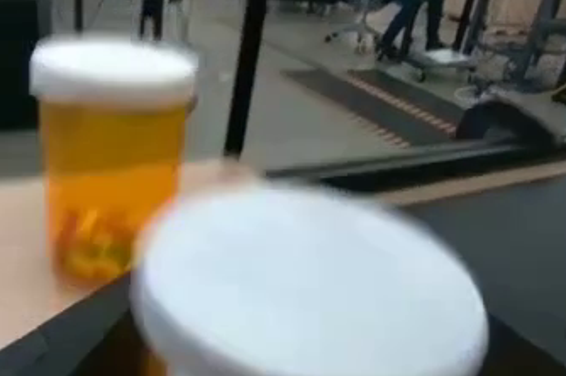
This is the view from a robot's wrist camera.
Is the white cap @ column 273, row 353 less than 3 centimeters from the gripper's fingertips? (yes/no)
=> no
